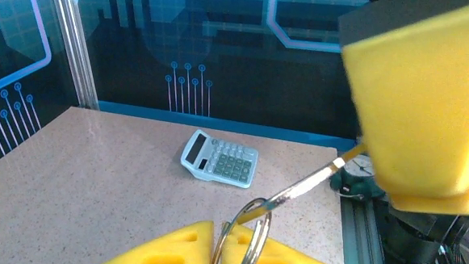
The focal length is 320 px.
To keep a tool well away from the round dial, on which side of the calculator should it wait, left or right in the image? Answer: left
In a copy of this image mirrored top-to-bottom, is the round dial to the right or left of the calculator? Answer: right
